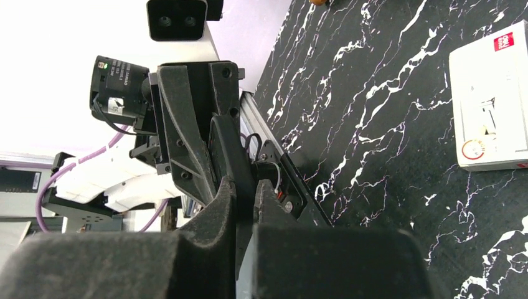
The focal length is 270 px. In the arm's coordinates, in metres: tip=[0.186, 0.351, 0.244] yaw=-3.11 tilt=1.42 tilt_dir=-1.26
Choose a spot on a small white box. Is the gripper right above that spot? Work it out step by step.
Small white box: at (488, 63)
Spot straight below the gripper: (466, 211)
Error right in the image ≈ 0.064 m
Error up in the image ≈ 0.110 m
Image right, in the arm's axes = (cos(yaw), sin(yaw)) = (cos(-3.11), sin(-3.11)) = (-1.000, -0.032)
Image up, in the arm's axes = (-sin(yaw), cos(yaw)) = (0.032, -1.000)
Move = error right × image right + error up × image up = 0.064 × (-1.000, -0.032) + 0.110 × (0.032, -1.000) = (-0.060, -0.112) m
Target = tip + move = (0.186, 0.351) + (-0.060, -0.112) = (0.126, 0.239) m
Length of the move = √((-0.060)² + (-0.112)²) = 0.127 m
Lined up (within 0.02 m)? 0.127 ≥ 0.02, so no
